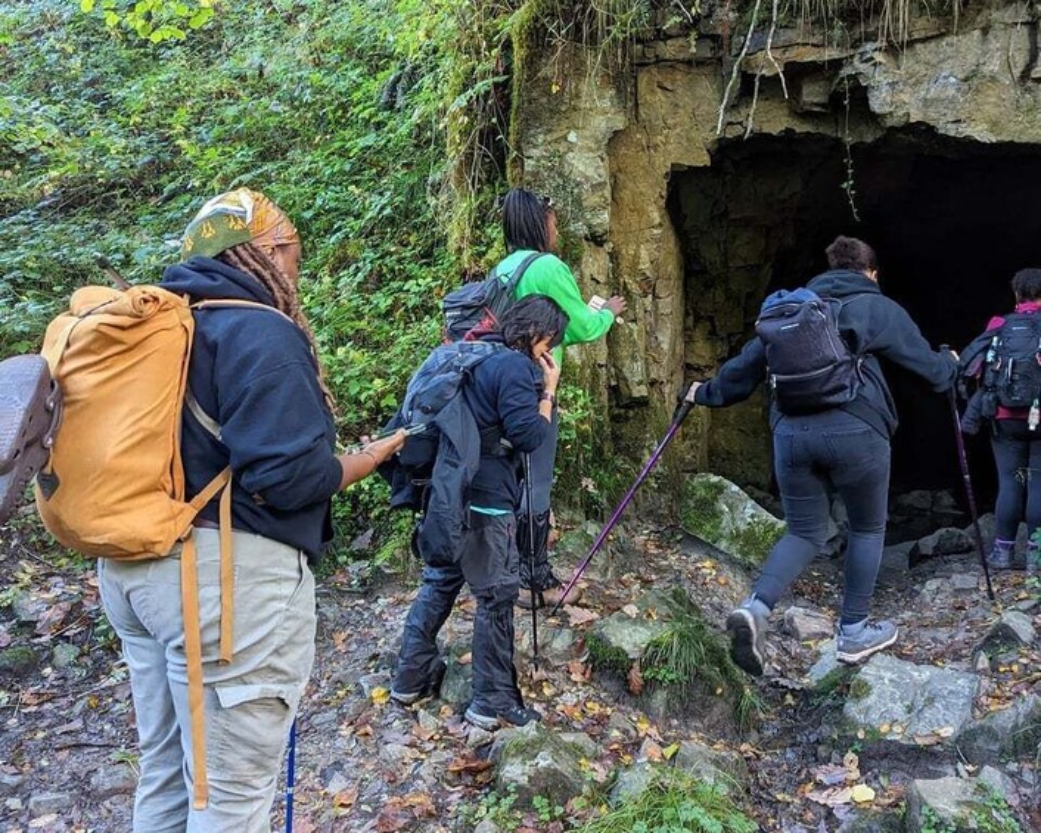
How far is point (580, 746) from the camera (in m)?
3.619
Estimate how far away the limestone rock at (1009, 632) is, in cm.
434.4
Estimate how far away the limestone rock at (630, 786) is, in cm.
326.6
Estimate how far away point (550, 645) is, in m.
4.461
